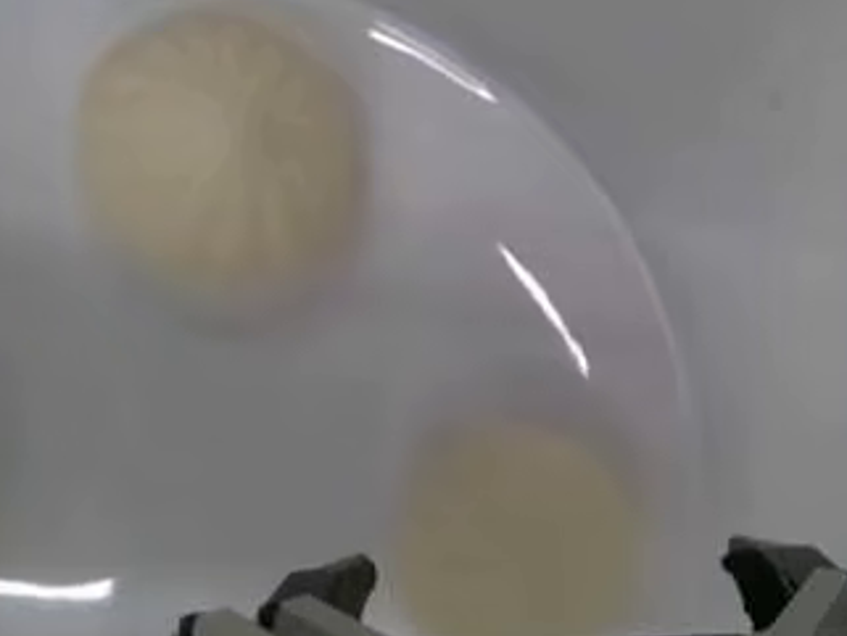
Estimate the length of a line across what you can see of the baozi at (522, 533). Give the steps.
True span ≈ 8.6 cm
Edge pixels: (402, 533), (642, 533)
Apparent span = 642 - 402 = 240 px
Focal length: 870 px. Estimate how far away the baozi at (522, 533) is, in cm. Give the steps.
Distance from the camera = focal length * true span / apparent span = 870 * 8.6 / 240 = 31.2 cm
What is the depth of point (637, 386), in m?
0.31
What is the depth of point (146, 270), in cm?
26.1
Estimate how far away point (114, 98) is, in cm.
25.5
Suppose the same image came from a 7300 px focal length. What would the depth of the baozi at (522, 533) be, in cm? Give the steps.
Distance from the camera = focal length * true span / apparent span = 7300 * 8.6 / 240 = 261.6 cm
